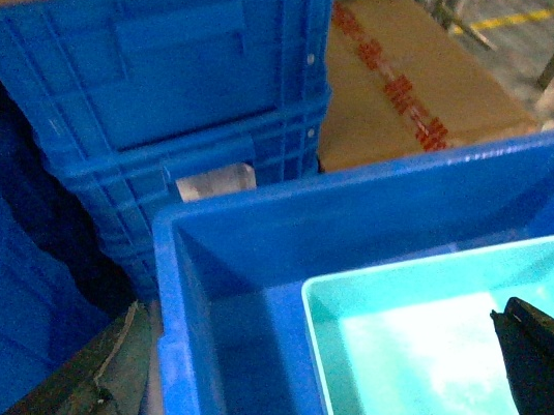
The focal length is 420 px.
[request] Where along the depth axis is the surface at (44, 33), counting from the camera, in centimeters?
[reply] 32.5 centimeters
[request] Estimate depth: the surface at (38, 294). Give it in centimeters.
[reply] 47.1 centimeters
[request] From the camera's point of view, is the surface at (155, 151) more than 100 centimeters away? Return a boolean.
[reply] false
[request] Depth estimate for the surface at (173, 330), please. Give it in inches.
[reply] 11.8 inches
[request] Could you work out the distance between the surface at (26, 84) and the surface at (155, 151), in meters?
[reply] 0.127 meters
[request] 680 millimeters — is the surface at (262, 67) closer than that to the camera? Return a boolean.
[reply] true
